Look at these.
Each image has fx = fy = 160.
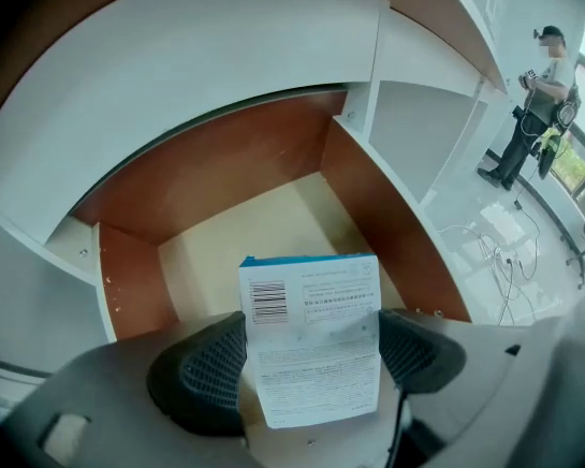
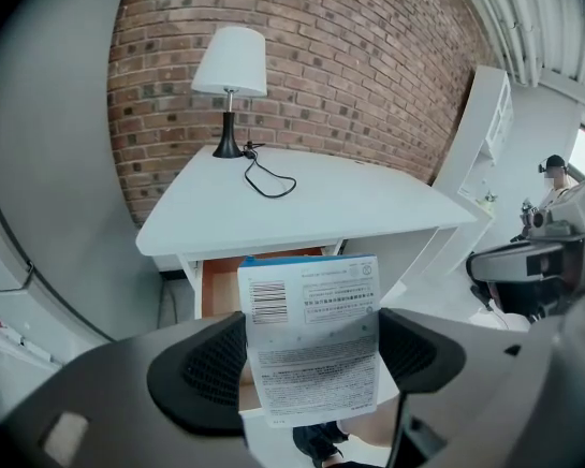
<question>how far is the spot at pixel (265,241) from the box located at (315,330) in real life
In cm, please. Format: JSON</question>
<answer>{"answer_cm": 14.5}</answer>
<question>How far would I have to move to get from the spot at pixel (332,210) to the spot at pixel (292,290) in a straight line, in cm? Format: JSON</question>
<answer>{"answer_cm": 23.4}</answer>
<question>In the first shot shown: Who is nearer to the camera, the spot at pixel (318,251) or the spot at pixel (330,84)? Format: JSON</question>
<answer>{"answer": "spot at pixel (330,84)"}</answer>
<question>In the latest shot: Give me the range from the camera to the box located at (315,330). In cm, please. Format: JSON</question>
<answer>{"answer_cm": 7.8}</answer>
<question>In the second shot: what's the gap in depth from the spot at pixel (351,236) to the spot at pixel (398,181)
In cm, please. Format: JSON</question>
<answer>{"answer_cm": 38.3}</answer>
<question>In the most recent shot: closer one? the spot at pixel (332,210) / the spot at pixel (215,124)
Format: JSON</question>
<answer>{"answer": "spot at pixel (332,210)"}</answer>
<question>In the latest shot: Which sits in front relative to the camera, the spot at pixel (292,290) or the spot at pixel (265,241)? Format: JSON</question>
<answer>{"answer": "spot at pixel (292,290)"}</answer>
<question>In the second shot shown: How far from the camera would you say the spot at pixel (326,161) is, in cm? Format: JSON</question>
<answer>{"answer_cm": 63.9}</answer>
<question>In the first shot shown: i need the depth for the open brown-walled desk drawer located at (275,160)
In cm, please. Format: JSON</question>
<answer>{"answer_cm": 18.6}</answer>
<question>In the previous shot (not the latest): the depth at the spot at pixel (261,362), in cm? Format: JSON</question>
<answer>{"answer_cm": 7.8}</answer>
